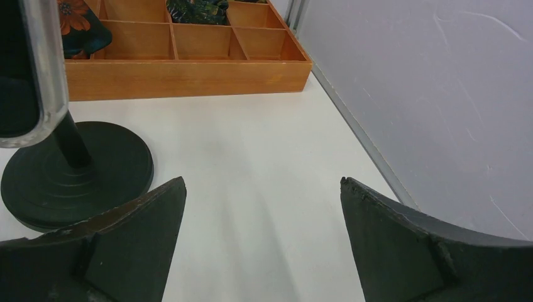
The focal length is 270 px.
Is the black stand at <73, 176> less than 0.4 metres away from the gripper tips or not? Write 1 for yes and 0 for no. 1
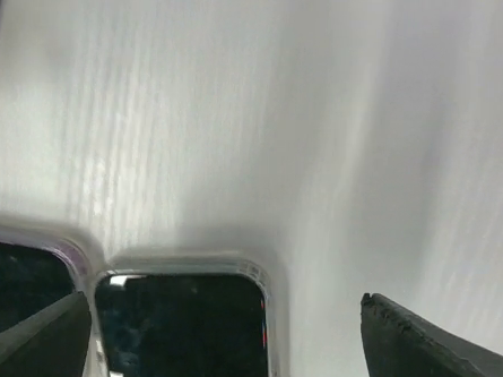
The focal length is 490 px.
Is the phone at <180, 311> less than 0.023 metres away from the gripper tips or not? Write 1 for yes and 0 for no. 0
